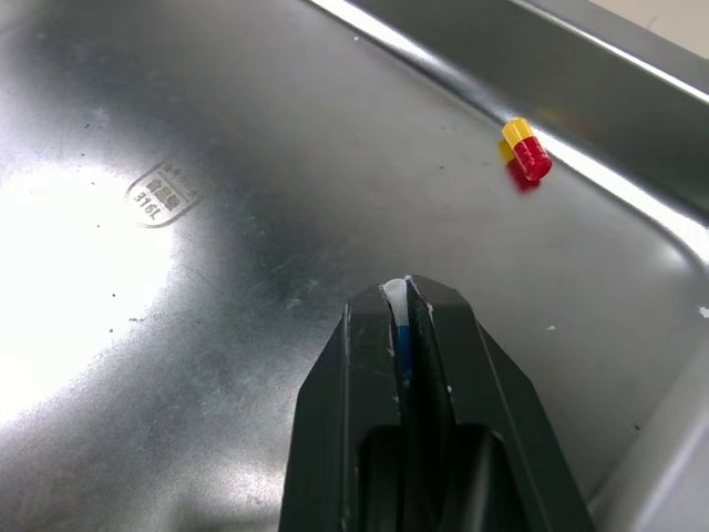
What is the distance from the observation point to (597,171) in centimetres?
11.5

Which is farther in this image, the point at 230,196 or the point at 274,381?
the point at 230,196

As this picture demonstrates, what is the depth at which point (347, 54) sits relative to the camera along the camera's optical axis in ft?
0.467

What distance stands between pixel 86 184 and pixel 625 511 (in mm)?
151

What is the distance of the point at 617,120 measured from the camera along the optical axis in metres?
0.108

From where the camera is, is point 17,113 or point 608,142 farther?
point 17,113

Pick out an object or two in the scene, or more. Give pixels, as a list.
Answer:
- blue-white capsule (400,341)

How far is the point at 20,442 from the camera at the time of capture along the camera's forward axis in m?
0.092

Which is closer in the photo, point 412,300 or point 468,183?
point 412,300

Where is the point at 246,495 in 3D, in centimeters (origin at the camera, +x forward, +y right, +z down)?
(8.8, -2.2, 4.7)

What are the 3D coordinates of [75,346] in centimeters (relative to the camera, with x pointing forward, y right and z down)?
(10.1, -6.6, 1.9)

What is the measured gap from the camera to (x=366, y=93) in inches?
5.32

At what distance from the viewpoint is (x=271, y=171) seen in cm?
12.3

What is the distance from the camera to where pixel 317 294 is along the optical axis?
0.106 meters

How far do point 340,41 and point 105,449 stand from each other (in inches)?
5.32

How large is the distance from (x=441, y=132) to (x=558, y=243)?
47mm

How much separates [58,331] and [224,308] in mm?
40

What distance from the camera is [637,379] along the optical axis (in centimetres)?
9.6
